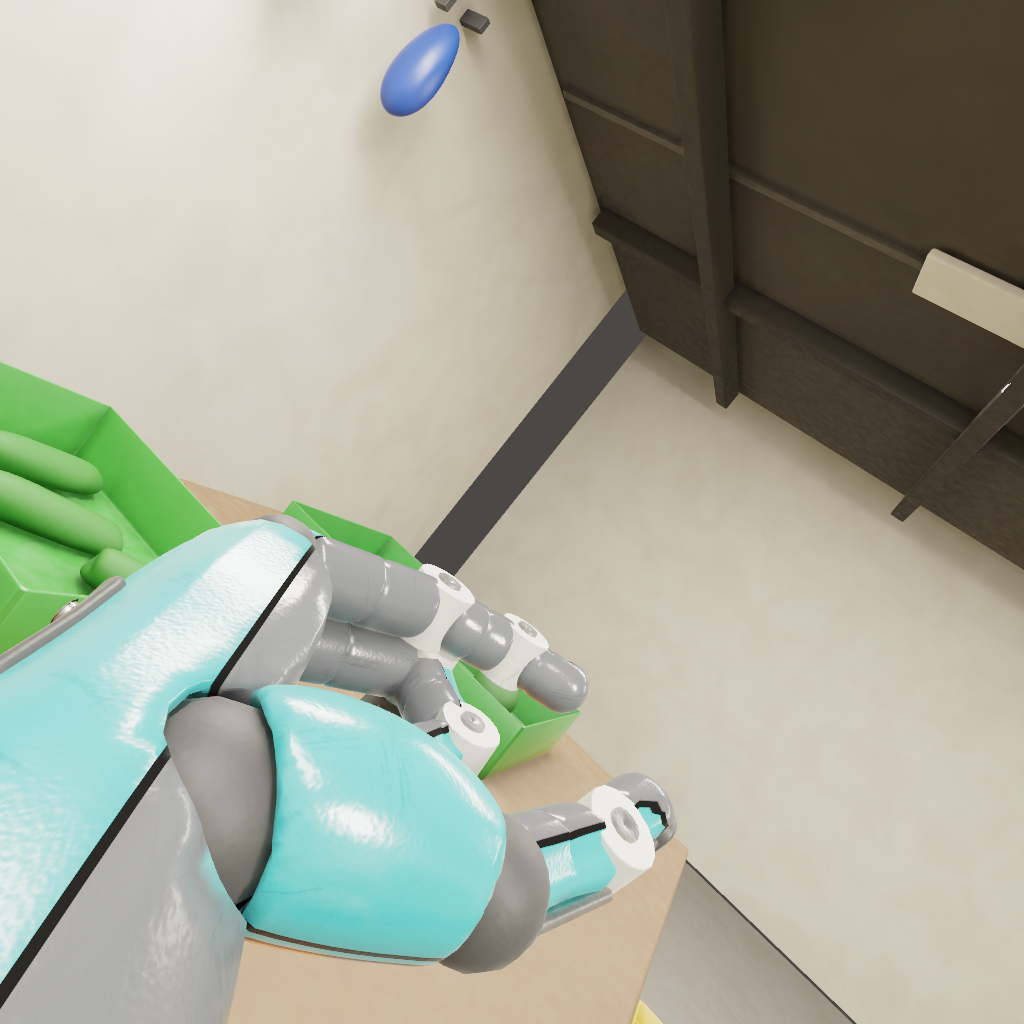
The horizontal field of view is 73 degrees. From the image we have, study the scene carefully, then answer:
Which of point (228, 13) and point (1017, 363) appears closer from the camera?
point (228, 13)

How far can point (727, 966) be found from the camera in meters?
3.926

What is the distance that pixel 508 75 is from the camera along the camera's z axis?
315.9cm

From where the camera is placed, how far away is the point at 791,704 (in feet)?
16.793

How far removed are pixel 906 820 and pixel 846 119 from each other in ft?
14.711

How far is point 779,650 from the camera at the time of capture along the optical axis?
205.55 inches

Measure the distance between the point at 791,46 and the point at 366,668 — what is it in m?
2.811

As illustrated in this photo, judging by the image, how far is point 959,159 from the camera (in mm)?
2187

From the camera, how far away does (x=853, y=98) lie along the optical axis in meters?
2.266

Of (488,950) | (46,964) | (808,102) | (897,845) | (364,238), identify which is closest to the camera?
(46,964)

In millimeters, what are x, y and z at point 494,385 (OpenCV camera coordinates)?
(-120, -865, 4721)

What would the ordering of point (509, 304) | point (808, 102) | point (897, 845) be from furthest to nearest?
point (897, 845) → point (509, 304) → point (808, 102)

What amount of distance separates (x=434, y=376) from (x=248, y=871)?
420.6 centimetres

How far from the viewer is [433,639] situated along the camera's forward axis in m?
0.109

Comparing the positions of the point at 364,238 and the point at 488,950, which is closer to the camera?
the point at 488,950

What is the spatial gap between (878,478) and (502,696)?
4.206 metres

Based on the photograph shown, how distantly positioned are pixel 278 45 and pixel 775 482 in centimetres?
447.6

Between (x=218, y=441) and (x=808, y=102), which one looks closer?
(x=808, y=102)

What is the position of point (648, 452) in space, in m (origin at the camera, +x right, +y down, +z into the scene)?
(1.161, -0.506, 5.870)

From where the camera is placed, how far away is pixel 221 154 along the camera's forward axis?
2.424 meters

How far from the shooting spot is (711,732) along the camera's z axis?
17.237ft

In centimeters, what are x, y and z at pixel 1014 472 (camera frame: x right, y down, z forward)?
(244.2, -19.2, 335.4)

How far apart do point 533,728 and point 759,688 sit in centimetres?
406.5
